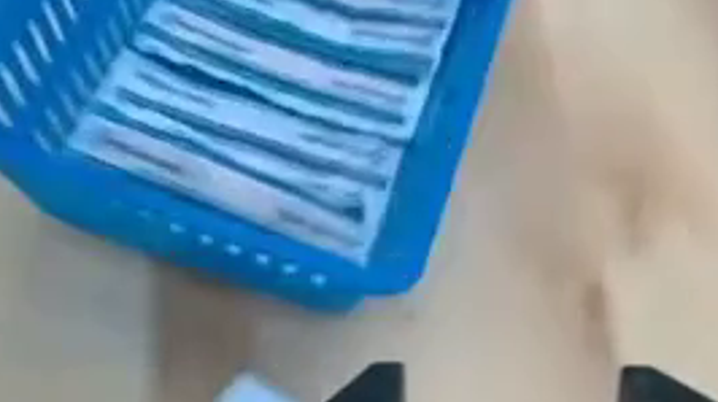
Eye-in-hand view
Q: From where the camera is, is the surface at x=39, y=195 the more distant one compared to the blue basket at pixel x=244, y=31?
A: No
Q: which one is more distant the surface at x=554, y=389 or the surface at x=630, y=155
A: surface at x=630, y=155
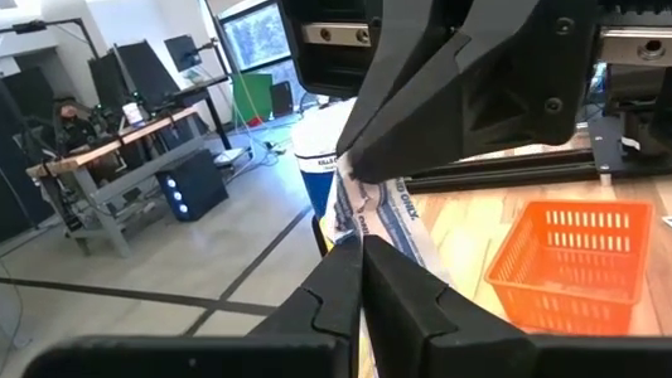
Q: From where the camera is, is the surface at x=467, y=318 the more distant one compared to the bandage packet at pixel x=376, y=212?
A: No
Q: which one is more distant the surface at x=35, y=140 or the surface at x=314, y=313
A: surface at x=35, y=140
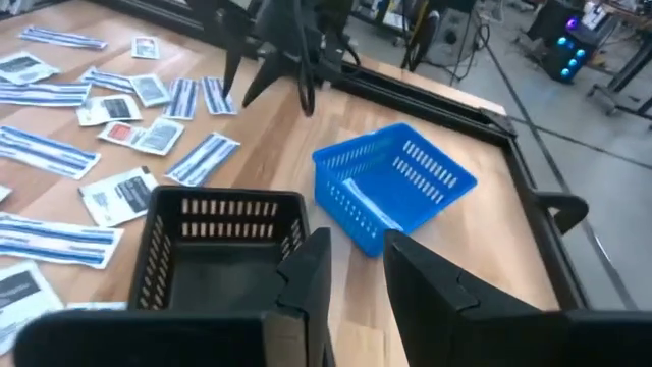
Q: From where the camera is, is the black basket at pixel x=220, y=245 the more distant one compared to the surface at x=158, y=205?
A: Yes
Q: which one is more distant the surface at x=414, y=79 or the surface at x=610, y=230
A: surface at x=610, y=230
